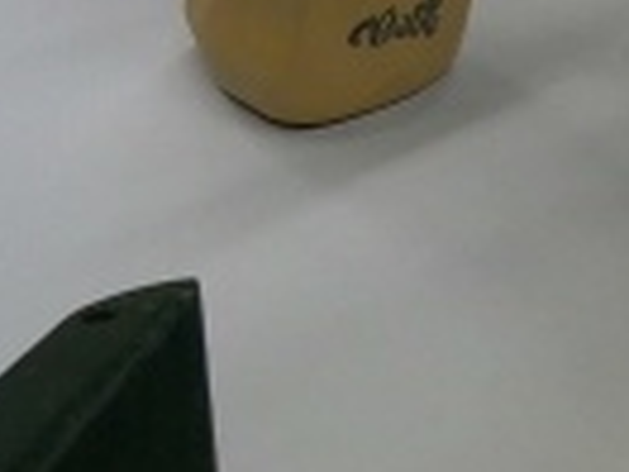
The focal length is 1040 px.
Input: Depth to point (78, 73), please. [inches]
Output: 12.9 in.
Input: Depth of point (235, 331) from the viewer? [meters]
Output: 0.257 m.
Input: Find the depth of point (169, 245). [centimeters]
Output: 27.6 cm.
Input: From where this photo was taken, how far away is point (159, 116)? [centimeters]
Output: 31.4 cm.
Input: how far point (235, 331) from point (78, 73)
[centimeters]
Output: 11.2 cm.
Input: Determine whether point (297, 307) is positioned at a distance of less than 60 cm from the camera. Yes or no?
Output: Yes.
